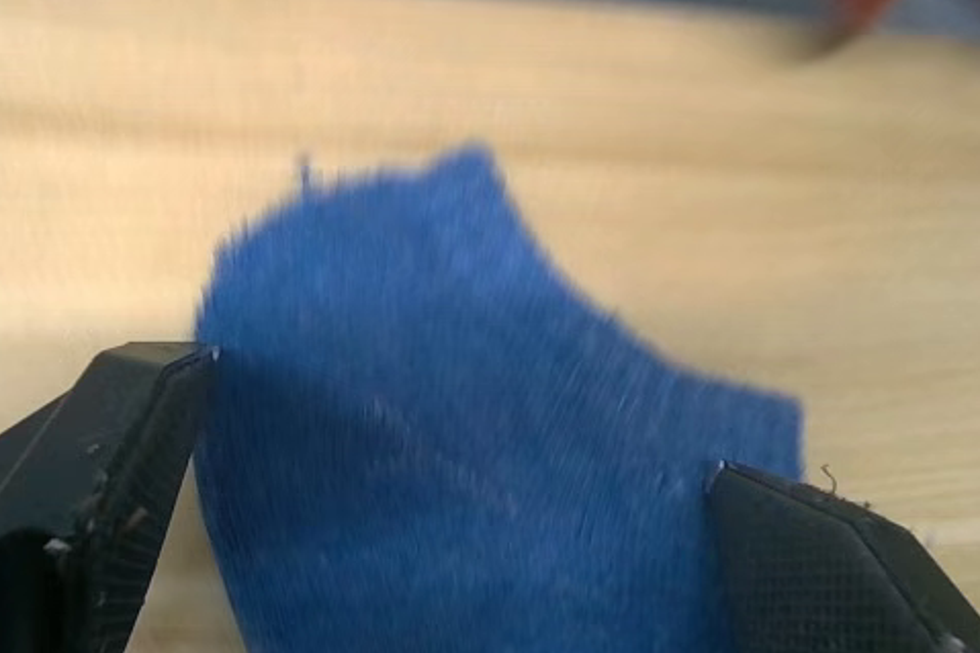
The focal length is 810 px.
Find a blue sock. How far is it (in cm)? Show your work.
Location: (453, 467)
Endpoints: (215, 549), (798, 439)
Size in pixels = sqrt((798 - 215)^2 + (549 - 439)^2) = 593 px
Physical size ≈ 8.3 cm
Distance from the camera = focal length * physical size / size in pixels = 810 * 8.3 / 593 = 11.3 cm
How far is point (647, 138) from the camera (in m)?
0.133
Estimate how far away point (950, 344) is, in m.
0.126
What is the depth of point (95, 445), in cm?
6.9
